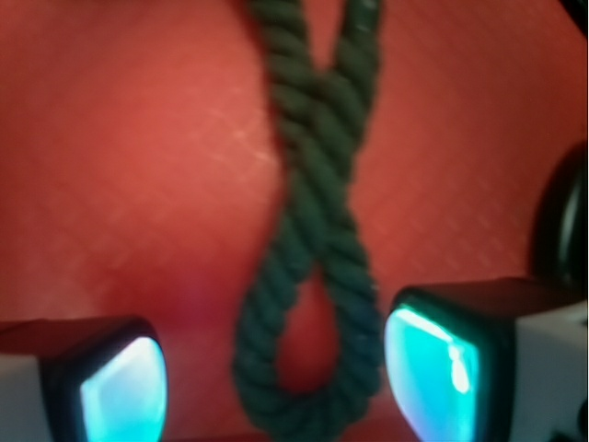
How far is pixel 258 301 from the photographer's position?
81 millimetres

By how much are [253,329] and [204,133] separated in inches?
2.14

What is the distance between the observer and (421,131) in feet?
0.289

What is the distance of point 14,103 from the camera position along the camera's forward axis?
0.241ft

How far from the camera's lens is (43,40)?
7.4cm

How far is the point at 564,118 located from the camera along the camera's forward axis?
0.096 meters

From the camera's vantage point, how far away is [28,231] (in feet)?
0.245

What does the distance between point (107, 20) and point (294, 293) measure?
9.0 centimetres

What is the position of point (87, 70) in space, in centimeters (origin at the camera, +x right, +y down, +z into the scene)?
(-5.1, -4.1, 7.7)

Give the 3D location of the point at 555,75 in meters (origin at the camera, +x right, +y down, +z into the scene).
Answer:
(0.099, -0.054, 0.096)

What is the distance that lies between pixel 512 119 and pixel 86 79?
0.420 ft

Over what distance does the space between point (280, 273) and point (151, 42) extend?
2.81 inches

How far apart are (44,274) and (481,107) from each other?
13.6cm

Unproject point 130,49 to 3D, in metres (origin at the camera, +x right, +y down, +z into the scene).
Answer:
(-0.040, -0.048, 0.078)

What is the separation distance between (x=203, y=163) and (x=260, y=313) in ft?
0.141

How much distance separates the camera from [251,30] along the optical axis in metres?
0.082

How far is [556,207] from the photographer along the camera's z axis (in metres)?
0.088

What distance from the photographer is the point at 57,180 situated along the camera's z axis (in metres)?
0.076
